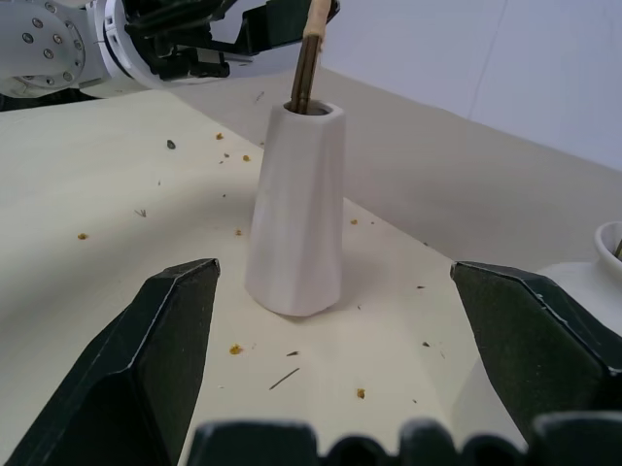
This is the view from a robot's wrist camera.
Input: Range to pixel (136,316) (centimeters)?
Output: about 6.7 cm
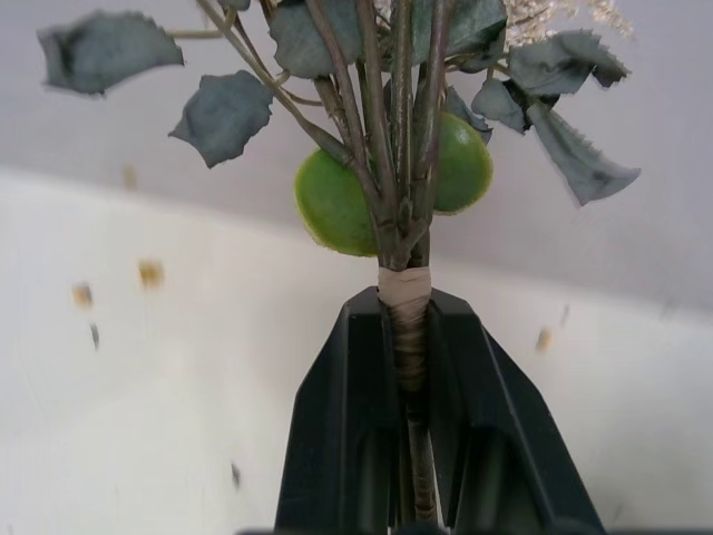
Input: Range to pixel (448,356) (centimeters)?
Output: about 7.1 cm
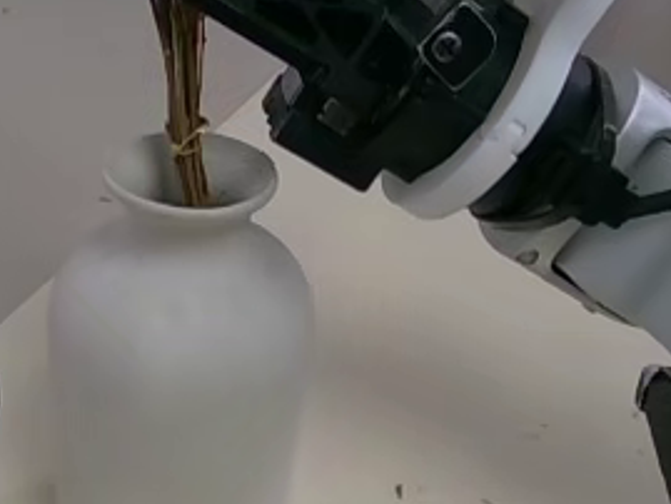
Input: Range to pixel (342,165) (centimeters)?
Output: about 25.6 cm
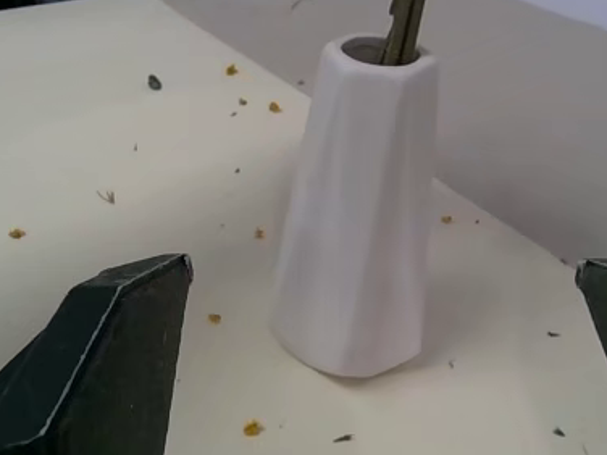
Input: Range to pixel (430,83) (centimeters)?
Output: about 23.9 cm
